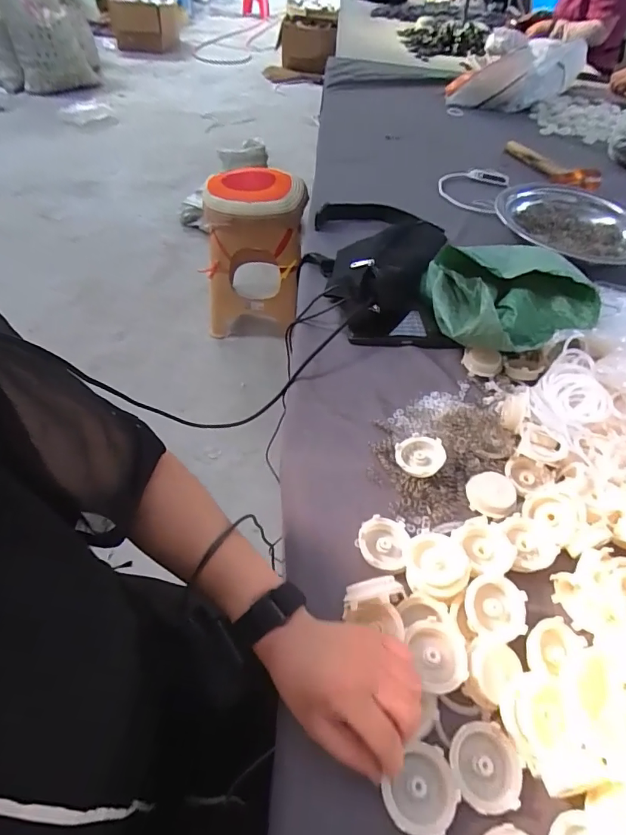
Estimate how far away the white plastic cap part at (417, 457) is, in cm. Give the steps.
Endpoints: (394, 457), (446, 457)
True span ≈ 6.0 cm
Span in the image = 446 - 394 = 52 px
Focal length ≈ 460 px
Depth = focal length × true span / span in the image = 460 × 6.0 / 52 = 53.1 cm
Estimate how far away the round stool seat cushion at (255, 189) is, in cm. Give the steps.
Endpoints: (202, 193), (308, 193)
True span ≈ 33.8 cm
Span in the image = 308 - 202 = 106 px
Depth = focal length × true span / span in the image = 460 × 33.8 / 106 = 146.7 cm
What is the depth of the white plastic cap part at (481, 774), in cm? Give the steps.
Endpoints: (485, 721), (485, 815)
True span ≈ 7.2 cm
Span in the image = 815 - 721 = 94 px
Depth = focal length × true span / span in the image = 460 × 7.2 / 94 = 35.2 cm
